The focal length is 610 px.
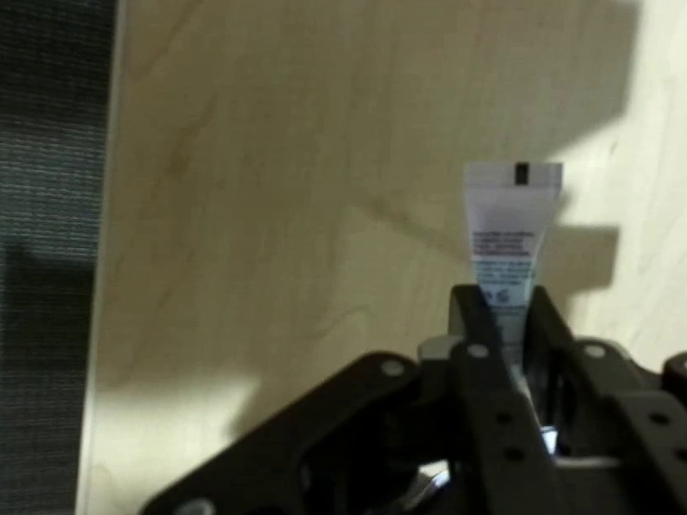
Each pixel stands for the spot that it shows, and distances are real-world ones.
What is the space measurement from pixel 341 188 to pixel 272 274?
0.039m

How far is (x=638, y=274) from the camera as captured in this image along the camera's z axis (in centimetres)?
26.7

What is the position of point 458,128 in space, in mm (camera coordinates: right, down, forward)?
(42, -47, 219)

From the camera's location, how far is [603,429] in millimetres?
109

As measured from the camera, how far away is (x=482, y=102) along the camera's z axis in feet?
0.717

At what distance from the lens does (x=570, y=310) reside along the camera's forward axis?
0.263 meters

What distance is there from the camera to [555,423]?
0.140m

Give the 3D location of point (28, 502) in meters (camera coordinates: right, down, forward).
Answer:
(-0.531, 0.417, 1.077)

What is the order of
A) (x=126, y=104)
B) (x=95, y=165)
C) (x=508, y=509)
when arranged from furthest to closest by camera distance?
(x=95, y=165)
(x=126, y=104)
(x=508, y=509)

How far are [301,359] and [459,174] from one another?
0.299 feet

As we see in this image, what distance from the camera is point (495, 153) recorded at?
22.6 centimetres

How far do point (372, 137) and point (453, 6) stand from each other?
0.051m

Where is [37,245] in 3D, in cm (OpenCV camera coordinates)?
(-45.1, -1.8, 94.9)

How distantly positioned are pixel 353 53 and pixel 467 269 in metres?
0.094

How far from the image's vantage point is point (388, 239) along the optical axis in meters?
0.225

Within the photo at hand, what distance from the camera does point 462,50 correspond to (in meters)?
0.210

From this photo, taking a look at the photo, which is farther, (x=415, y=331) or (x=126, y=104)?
(x=415, y=331)

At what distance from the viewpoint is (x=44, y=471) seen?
1070 mm

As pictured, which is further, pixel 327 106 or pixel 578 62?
pixel 578 62

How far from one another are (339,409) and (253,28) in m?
0.129

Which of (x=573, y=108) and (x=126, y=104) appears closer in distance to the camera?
(x=126, y=104)

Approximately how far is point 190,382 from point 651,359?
0.705 ft

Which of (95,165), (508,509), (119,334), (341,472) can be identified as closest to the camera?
(508,509)
